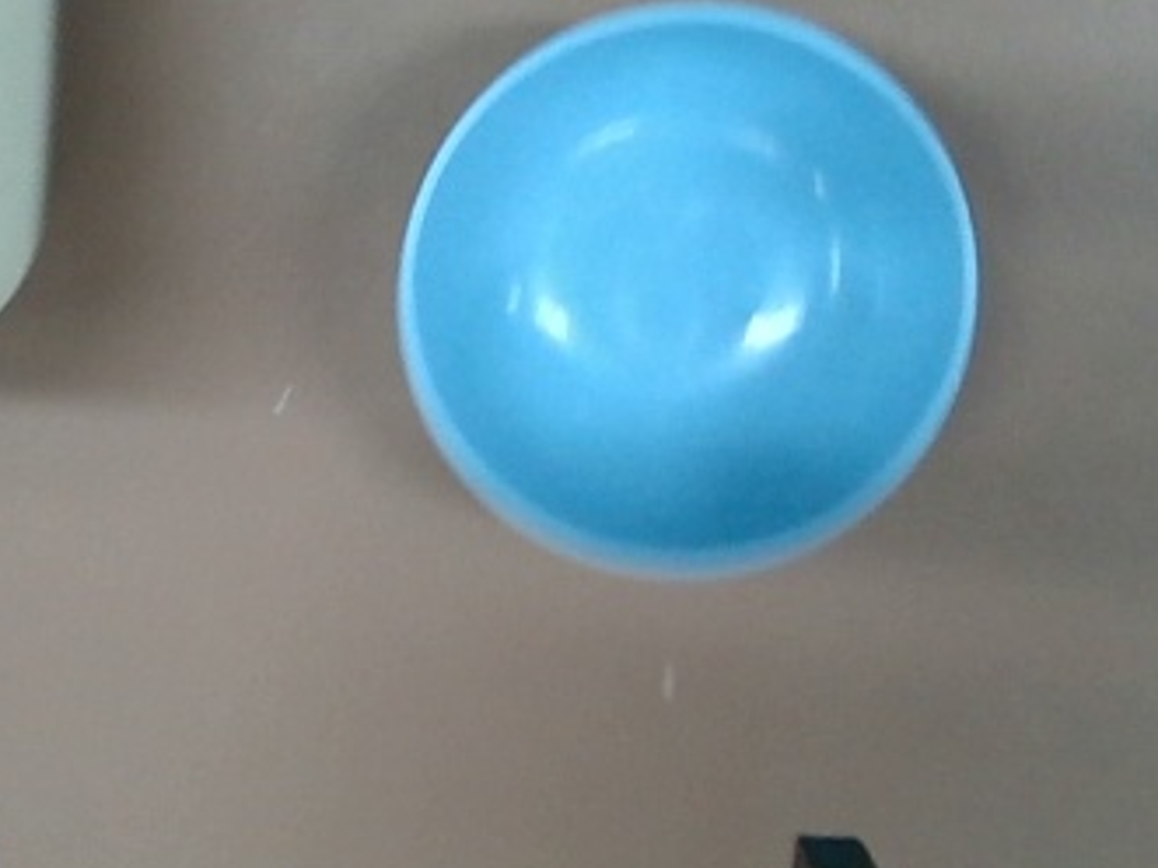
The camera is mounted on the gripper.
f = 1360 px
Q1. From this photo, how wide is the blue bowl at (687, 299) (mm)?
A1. Roughly 137 mm.

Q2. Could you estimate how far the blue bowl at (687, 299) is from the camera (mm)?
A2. Roughly 355 mm.

